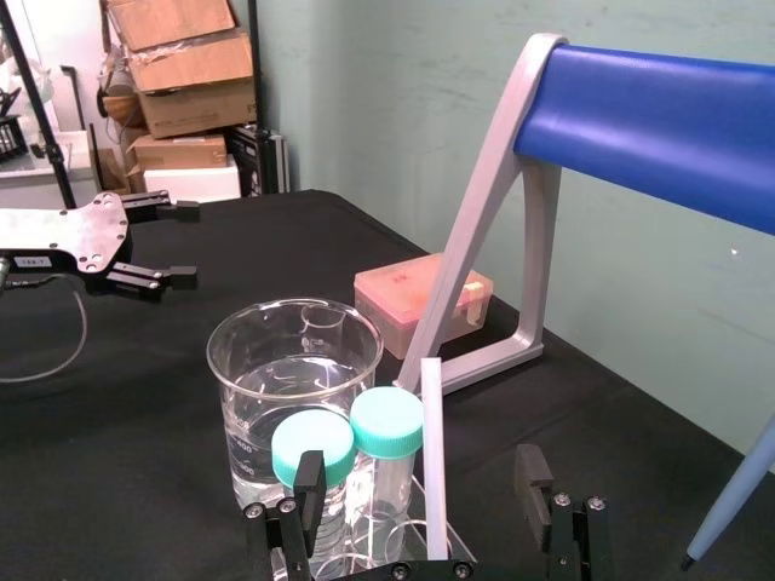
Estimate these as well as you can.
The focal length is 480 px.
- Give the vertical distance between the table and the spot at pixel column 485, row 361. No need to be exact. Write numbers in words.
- sixteen millimetres
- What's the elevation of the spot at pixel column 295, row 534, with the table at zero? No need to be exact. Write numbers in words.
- one hundred fifty-six millimetres
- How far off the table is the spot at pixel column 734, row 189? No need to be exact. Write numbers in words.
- two hundred seventeen millimetres
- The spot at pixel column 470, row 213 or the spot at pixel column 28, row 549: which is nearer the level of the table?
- the spot at pixel column 28, row 549
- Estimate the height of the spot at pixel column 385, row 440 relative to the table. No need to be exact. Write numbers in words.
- one hundred twenty-one millimetres
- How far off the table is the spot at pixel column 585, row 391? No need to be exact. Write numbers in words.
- zero millimetres
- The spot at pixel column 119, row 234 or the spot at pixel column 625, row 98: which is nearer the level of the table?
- the spot at pixel column 119, row 234
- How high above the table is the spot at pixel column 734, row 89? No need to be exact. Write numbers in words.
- two hundred fifty-seven millimetres
